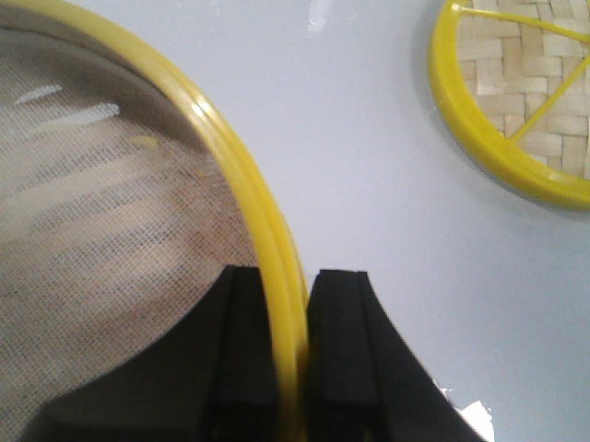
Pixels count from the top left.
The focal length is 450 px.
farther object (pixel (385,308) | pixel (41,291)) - Pixel (385,308)
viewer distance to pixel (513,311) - 0.29 m
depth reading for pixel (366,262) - 0.29 m
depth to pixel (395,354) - 0.08 m
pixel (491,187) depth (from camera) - 0.31 m
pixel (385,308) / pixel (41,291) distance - 0.19 m
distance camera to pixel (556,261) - 0.30 m
